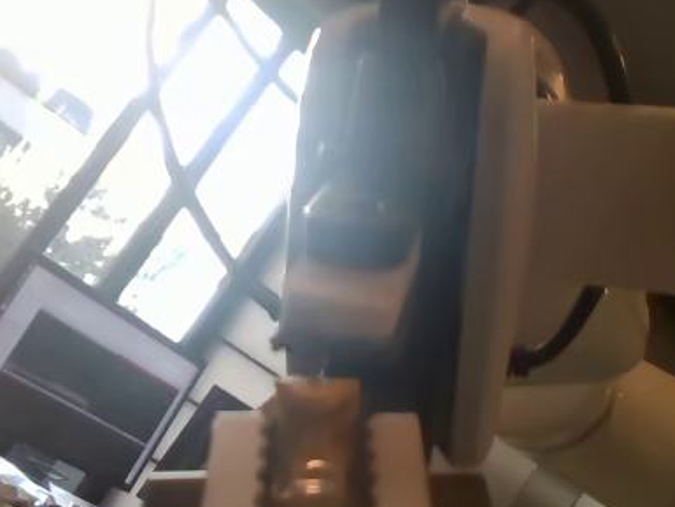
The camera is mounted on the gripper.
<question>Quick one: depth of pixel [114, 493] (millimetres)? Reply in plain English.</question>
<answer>In this image, the depth of pixel [114, 493] is roughly 2570 mm.</answer>
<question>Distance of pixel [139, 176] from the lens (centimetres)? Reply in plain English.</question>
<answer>The z-distance from the camera to pixel [139, 176] is 335.0 cm.</answer>
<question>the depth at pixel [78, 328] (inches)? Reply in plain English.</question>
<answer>Pixel [78, 328] sits 92.9 in from the camera.</answer>
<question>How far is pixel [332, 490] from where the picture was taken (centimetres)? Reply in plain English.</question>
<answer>Along the camera's viewing axis, pixel [332, 490] is 12.1 cm out.</answer>
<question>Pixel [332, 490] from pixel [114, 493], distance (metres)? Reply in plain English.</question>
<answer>The vector from pixel [332, 490] to pixel [114, 493] has a length of 2.562 m.</answer>
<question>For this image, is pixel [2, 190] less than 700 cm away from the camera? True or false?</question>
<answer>True</answer>
